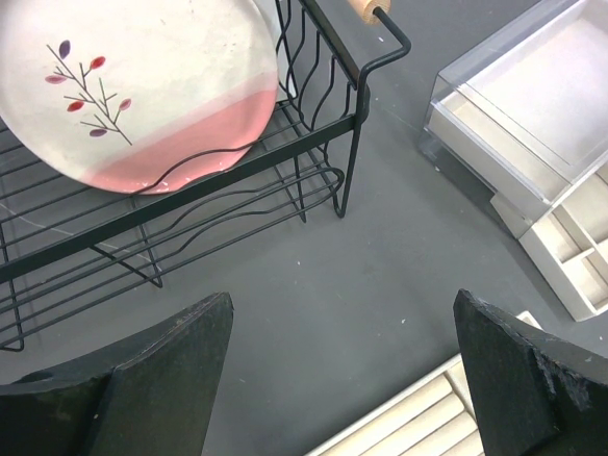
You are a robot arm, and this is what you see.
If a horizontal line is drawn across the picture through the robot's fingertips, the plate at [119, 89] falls above it.
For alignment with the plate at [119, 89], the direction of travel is left.
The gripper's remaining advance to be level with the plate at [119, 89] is 21.5 cm.
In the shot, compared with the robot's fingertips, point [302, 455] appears lower.
